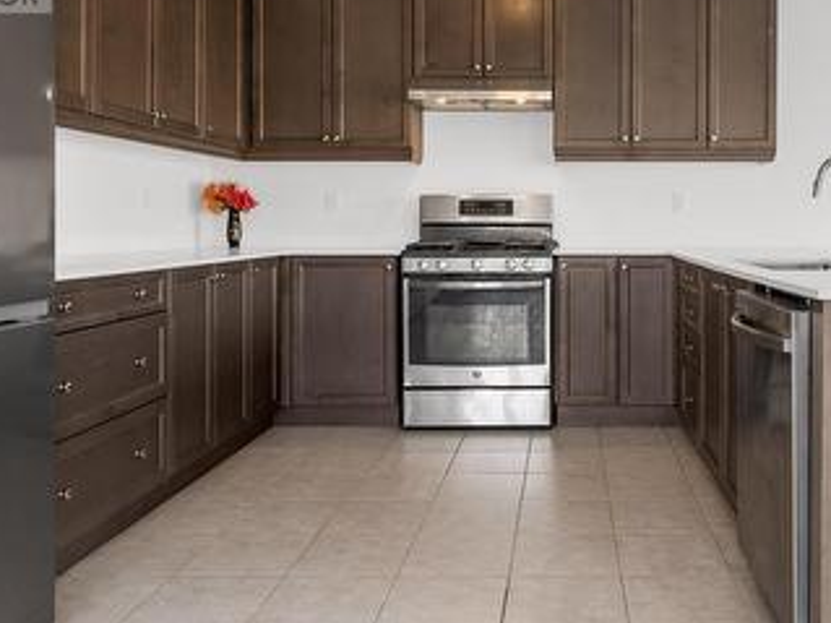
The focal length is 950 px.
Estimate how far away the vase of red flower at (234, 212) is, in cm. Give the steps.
Opposite edges: (230, 181), (230, 249)
Physical size ~ 35.9 cm
Size in the image = 249 - 181 = 68 px
Depth = focal length * physical size / size in the image = 950 * 35.9 / 68 = 501.5 cm
